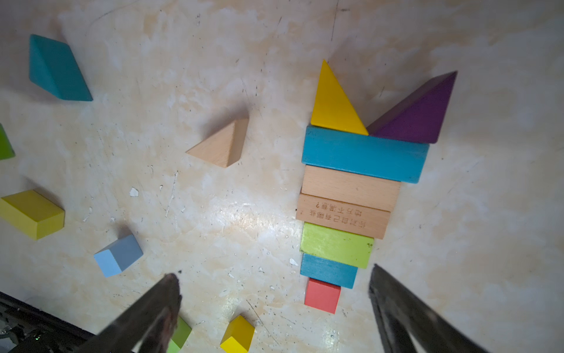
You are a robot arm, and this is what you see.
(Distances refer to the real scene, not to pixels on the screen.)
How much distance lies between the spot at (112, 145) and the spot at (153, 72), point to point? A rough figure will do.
10 cm
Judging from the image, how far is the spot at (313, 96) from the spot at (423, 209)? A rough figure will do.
13 cm
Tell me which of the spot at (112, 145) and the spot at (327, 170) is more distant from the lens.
the spot at (112, 145)
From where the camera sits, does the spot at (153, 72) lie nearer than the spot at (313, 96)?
no
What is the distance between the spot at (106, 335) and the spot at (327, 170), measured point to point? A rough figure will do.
15 cm
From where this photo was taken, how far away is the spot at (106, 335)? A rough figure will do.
6 cm
